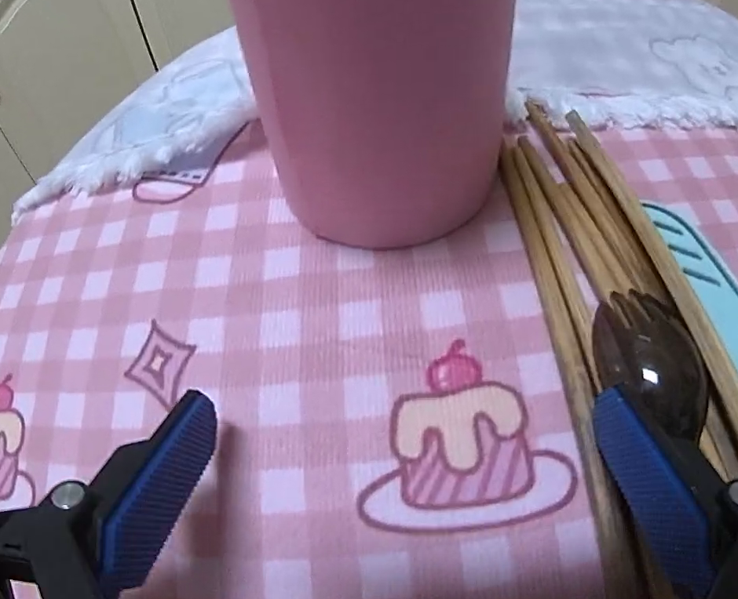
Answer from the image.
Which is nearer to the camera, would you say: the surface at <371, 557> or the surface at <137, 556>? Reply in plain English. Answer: Looking at the surface at <371, 557> and the surface at <137, 556>, what sits nearer the lens is the surface at <137, 556>.
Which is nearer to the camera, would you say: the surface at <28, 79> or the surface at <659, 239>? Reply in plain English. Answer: Looking at the surface at <28, 79> and the surface at <659, 239>, what sits nearer the lens is the surface at <659, 239>.
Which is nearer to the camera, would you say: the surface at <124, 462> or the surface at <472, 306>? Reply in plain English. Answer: Looking at the surface at <124, 462> and the surface at <472, 306>, what sits nearer the lens is the surface at <124, 462>.
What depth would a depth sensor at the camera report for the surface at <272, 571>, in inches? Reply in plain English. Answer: The distance from the camera to the surface at <272, 571> is 4.2 inches.
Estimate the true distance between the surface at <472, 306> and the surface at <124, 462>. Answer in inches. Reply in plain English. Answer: distance from the surface at <472, 306> to the surface at <124, 462> is roughly 4.1 inches
